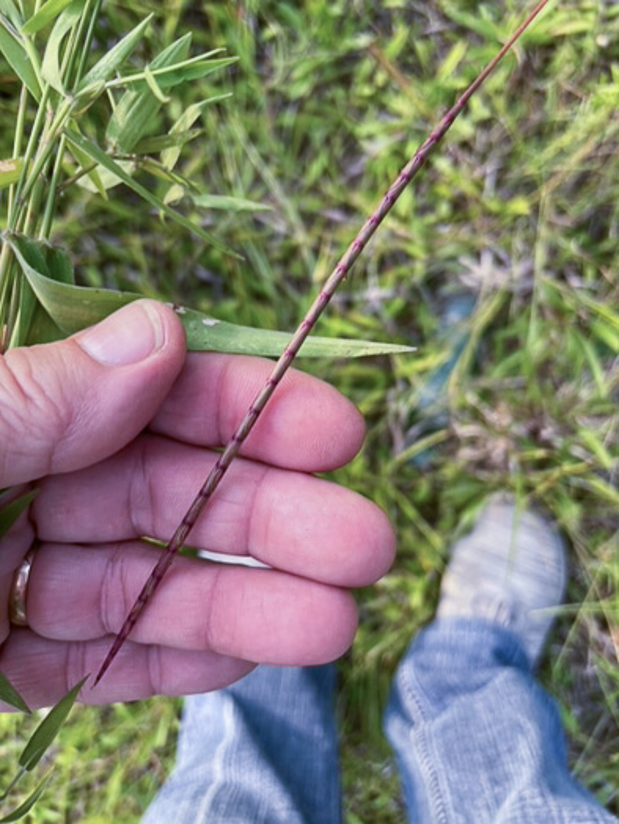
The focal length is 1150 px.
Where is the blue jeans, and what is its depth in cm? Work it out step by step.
Position in the image: (431, 736)
Edge pixels: (181, 755), (558, 732)
Span in the image = sqrt((558 - 181)^2 + (755 - 732)^2) = 378 px
Real span: about 30.4 cm
Distance from the camera = focal length * real span / span in the image = 1150 * 30.4 / 378 = 92.5 cm
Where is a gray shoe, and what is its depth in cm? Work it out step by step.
Position in the image: (508, 573)
Edge pixels: (498, 495), (533, 664)
Span in the image = sqrt((533 - 498)^2 + (664 - 495)^2) = 173 px
Real span: about 15.1 cm
Distance from the camera = focal length * real span / span in the image = 1150 * 15.1 / 173 = 100.4 cm
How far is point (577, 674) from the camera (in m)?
0.989
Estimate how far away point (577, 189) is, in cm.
93.4
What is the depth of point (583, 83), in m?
0.916
